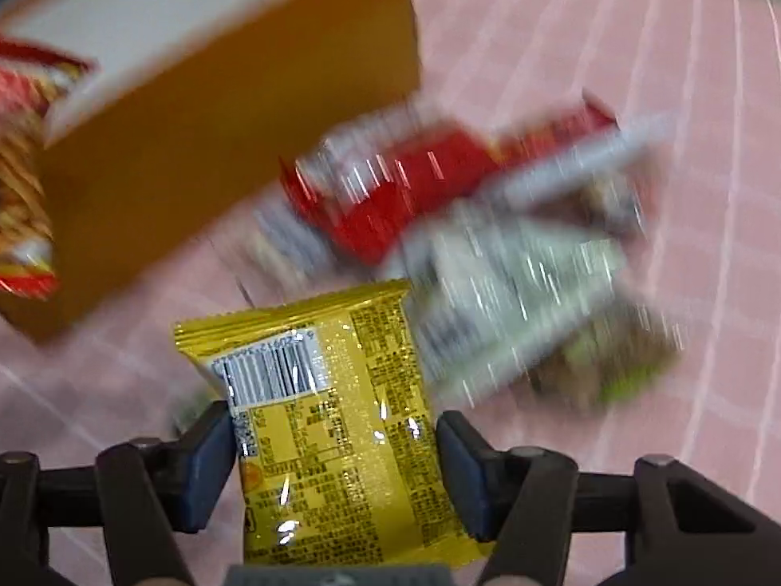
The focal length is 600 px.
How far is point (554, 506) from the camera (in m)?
0.08
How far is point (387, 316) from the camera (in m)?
0.15
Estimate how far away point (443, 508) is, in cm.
13.3
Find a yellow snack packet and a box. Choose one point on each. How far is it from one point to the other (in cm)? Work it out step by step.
Yellow snack packet: pixel (322, 381), depth ≈ 14.2 cm
Box: pixel (247, 24), depth ≈ 27.8 cm
Difference in the image plane ≈ 15.8 cm
Depth difference = 27.8 - 14.2 = 13.6 cm
Total distance = sqrt(difference in the image plane^2 + depth difference^2) = sqrt(15.8^2 + 13.6^2) = 20.8 cm
